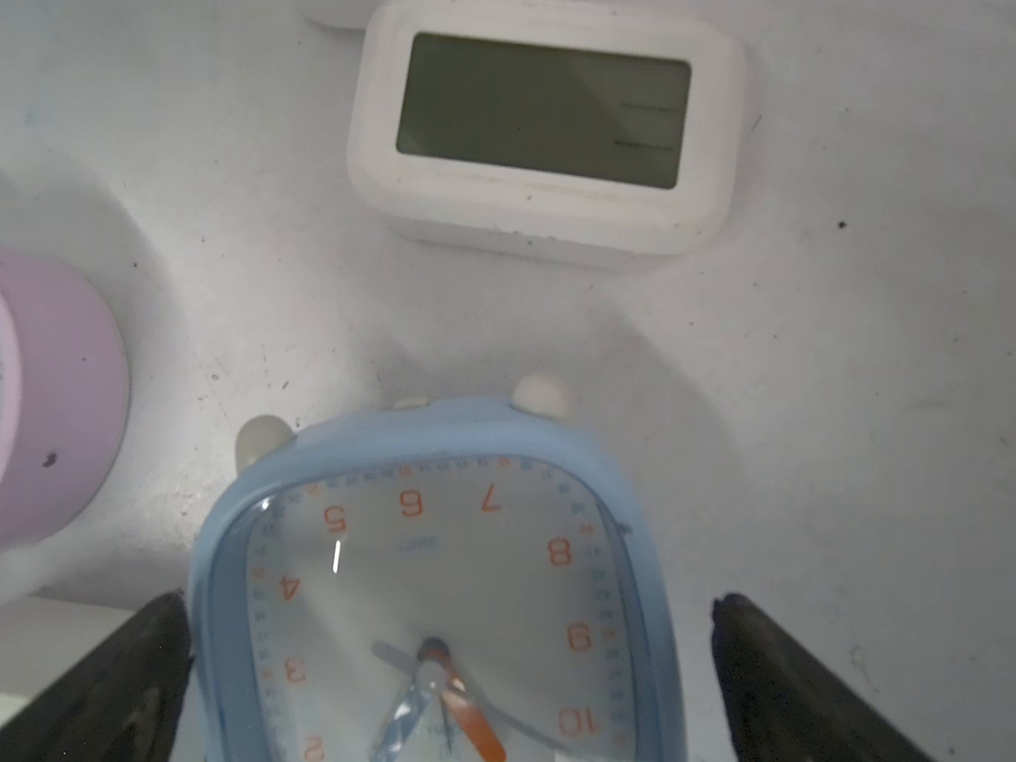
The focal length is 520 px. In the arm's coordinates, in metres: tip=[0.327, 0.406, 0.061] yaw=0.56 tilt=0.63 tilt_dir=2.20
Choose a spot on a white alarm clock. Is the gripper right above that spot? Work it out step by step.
White alarm clock: at (545, 118)
Going straight down, the gripper lands at: (458, 603)
Gap right in the image ≈ 0.020 m
Gap up in the image ≈ 0.098 m
Image right, in the arm's axes = (cos(yaw), sin(yaw)) = (cos(0.56), sin(0.56)) = (0.847, 0.531)
Image up, in the arm's axes = (-sin(yaw), cos(yaw)) = (-0.531, 0.847)
Move = gap right · image right + gap up · image up = 0.020 · (0.847, 0.531) + 0.098 · (-0.531, 0.847) = (-0.035, 0.094) m
New position = tip + move = (0.327, 0.406) + (-0.035, 0.094) = (0.292, 0.500) m
Distance to move = √((-0.035)² + 0.094²) = 0.100 m
Lined up (within 0.02 m)? 0.100 ≥ 0.02, so no
